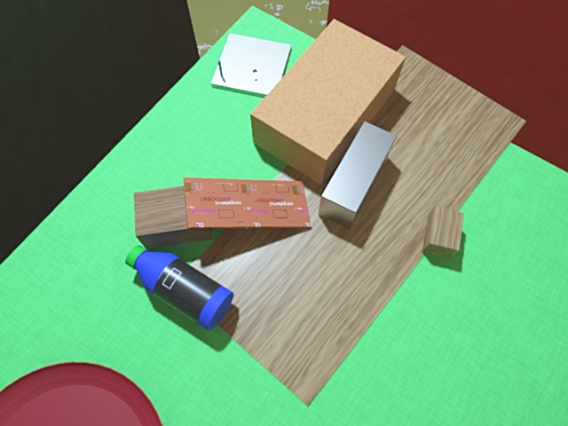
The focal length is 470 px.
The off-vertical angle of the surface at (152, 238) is 1 deg.
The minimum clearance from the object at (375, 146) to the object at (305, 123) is 5 mm.
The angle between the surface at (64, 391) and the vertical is 90 deg.
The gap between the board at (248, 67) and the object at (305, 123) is 19 mm.
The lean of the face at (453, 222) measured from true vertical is 90 deg.
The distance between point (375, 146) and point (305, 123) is 101 mm.
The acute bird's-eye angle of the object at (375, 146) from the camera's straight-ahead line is 28 deg.
